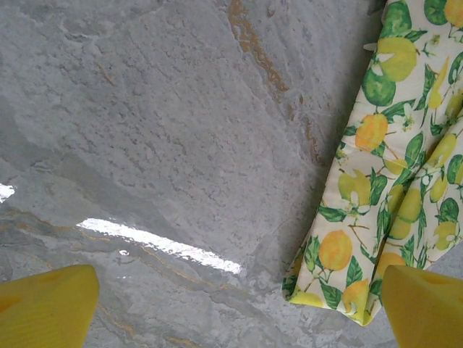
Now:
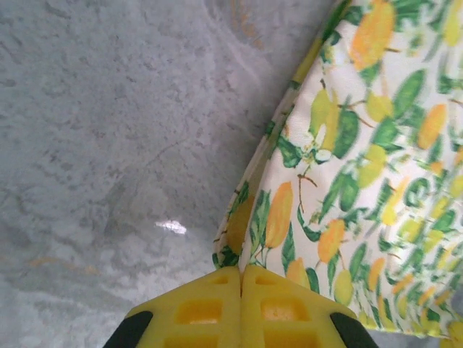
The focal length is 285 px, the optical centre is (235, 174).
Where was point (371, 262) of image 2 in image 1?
hidden
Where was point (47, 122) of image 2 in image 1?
[234, 219]
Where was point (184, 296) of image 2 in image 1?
on the gripper
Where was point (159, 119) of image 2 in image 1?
[279, 209]
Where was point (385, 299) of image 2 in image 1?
hidden
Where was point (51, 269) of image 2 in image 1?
[227, 291]
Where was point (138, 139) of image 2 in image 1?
[269, 221]
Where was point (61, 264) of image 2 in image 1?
[232, 288]
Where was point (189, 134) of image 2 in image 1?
[292, 214]
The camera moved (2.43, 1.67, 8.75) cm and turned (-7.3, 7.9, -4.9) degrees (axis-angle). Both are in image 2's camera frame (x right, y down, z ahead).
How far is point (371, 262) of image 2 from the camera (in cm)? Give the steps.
Same point in image 1: hidden, so can't triangulate
Depth by eye ≈ 18.1 cm
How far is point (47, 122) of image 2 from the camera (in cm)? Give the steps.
Same point in image 1: (234, 219)
Lens distortion: small
With the camera's turn undone = (234, 219) rotated by (7.3, -7.9, 4.9) degrees = (192, 181)
Shift in x = 192 − 47 = 145 px
Pixels from centre = 192 − 235 = -43 px
Depth = (focal length × move right − pixels from centre × move ahead) ÷ shift = (285 × 2.43 − (-43) × 8.75) ÷ 145 = (692.55 − (-376.25)) ÷ 145 = 1068.8 ÷ 145 = 7.4 cm
